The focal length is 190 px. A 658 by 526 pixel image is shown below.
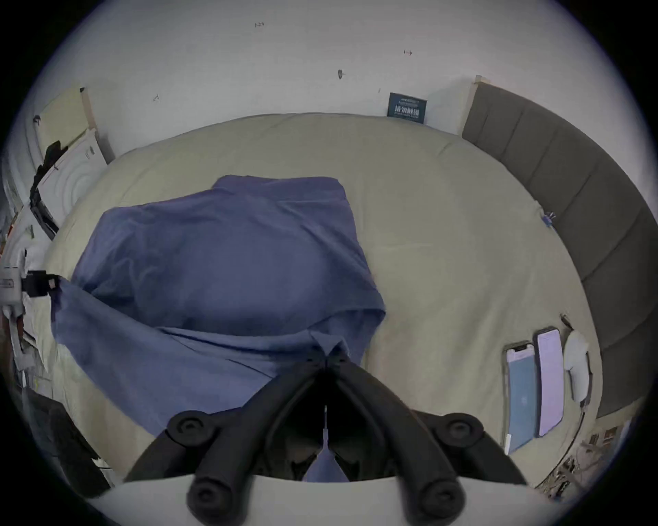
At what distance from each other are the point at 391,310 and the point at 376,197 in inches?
7.15

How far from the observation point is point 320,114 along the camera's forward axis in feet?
2.09

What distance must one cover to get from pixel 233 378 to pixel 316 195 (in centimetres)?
23.7

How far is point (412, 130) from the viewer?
548 mm

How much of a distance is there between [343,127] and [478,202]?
0.45 meters

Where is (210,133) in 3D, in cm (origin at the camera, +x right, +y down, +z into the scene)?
(-45.6, -50.4, 55.1)

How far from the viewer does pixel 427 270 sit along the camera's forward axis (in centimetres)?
21.4

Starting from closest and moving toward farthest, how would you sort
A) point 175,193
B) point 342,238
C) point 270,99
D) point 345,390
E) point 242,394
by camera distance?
point 345,390 < point 242,394 < point 342,238 < point 175,193 < point 270,99

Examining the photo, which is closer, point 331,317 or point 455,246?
point 331,317

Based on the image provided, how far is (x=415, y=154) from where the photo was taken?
402mm

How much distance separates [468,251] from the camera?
0.757 feet

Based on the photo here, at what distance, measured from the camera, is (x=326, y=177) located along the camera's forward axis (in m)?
0.28

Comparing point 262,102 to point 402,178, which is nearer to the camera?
point 402,178

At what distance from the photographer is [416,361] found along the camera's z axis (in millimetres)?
158

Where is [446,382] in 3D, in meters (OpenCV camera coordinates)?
(0.115, 0.116, 0.144)

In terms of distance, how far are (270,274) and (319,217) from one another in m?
0.09

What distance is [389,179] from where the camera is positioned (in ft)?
1.05

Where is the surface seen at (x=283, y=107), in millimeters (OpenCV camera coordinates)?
(-202, -694, 670)

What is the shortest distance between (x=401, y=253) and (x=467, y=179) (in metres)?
0.32

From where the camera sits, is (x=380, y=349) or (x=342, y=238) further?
(x=342, y=238)

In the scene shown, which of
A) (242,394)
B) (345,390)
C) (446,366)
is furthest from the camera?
(446,366)

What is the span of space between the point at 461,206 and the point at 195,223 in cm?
43.4

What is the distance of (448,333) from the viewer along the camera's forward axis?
0.17 metres
